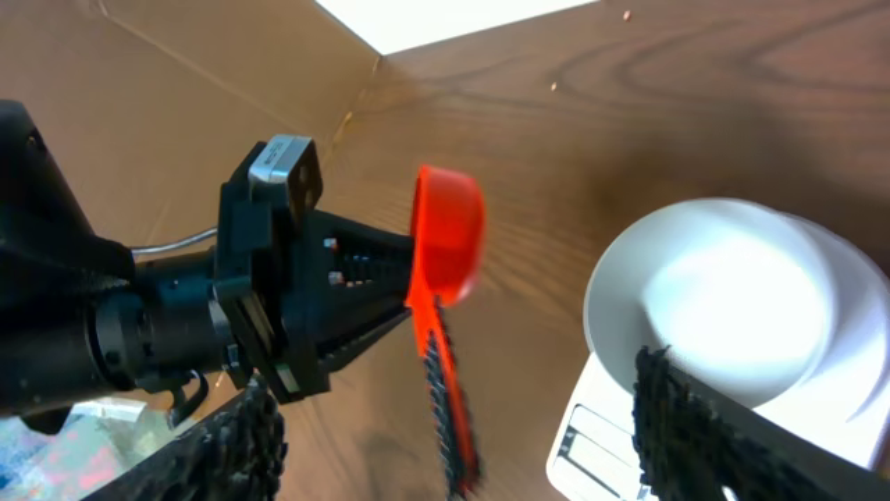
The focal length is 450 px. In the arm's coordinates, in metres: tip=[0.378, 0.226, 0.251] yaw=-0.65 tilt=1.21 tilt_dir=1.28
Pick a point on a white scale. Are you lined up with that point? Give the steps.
White scale: at (832, 409)
Going straight down, the gripper lands: below the image
Offset right in the image ~ 0.053 m
Offset up in the image ~ 0.038 m
Image right, in the arm's axes = (cos(yaw), sin(yaw)) = (cos(-0.65), sin(-0.65)) = (0.796, -0.605)
Image up, in the arm's axes = (-sin(yaw), cos(yaw)) = (0.605, 0.796)
Move = offset right * image right + offset up * image up = 0.053 * (0.796, -0.605) + 0.038 * (0.605, 0.796) = (0.065, -0.002) m
New position = tip + move = (0.378, 0.226) + (0.065, -0.002) = (0.443, 0.224) m
Length of the move = sqrt(0.065**2 + (-0.002)**2) = 0.065 m
Lined up (within 0.02 m)? 0.065 >= 0.02, so no
